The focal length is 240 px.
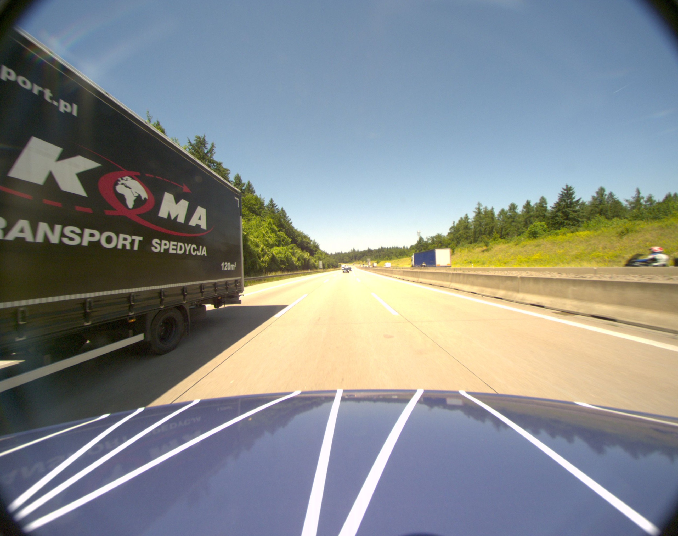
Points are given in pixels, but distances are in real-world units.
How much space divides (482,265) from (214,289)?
56714mm

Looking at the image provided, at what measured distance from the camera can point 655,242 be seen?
25361 millimetres

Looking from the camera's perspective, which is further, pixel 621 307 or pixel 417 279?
pixel 417 279

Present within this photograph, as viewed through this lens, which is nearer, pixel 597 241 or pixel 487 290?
pixel 487 290

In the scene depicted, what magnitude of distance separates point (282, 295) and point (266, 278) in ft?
53.4

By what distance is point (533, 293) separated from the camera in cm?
840

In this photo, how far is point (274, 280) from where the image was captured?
30.5 m

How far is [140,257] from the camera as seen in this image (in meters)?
3.77

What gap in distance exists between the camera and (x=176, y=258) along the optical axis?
463 cm

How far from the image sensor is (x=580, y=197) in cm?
7291

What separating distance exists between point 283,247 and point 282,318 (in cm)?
4430

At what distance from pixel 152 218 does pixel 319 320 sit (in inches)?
193

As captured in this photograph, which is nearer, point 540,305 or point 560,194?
point 540,305

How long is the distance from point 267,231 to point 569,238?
48.8 m

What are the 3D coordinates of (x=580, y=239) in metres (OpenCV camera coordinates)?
(35.85, -4.67, 35.49)

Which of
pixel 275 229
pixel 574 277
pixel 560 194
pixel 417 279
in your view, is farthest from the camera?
pixel 560 194

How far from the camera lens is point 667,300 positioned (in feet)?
16.3

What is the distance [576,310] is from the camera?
6833 millimetres

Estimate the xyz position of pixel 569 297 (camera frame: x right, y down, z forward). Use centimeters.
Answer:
(683, 79, 708)

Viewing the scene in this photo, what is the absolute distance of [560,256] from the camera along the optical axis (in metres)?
34.2

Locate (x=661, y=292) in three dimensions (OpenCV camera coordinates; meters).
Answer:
(6.86, 0.46, 5.09)

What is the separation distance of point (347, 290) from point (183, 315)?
40.9 feet

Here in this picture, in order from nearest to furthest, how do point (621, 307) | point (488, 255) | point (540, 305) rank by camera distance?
point (621, 307)
point (540, 305)
point (488, 255)
